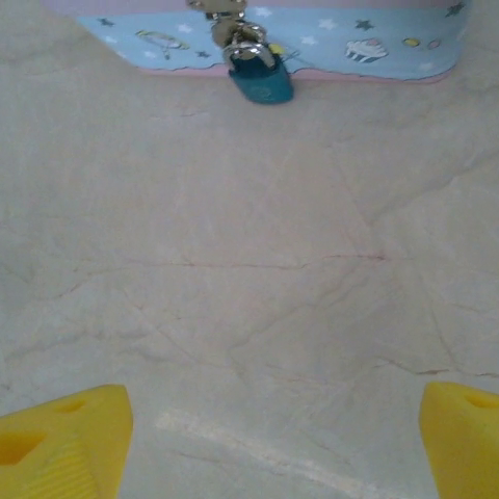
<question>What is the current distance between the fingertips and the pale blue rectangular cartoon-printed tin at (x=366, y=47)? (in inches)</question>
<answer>5.4</answer>
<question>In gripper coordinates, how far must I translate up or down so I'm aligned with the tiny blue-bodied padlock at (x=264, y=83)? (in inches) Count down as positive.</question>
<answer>-2.3</answer>
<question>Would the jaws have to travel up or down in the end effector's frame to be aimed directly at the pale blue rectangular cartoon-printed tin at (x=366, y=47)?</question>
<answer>up</answer>
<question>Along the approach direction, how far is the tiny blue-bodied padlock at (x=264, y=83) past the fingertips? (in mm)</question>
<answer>129</answer>
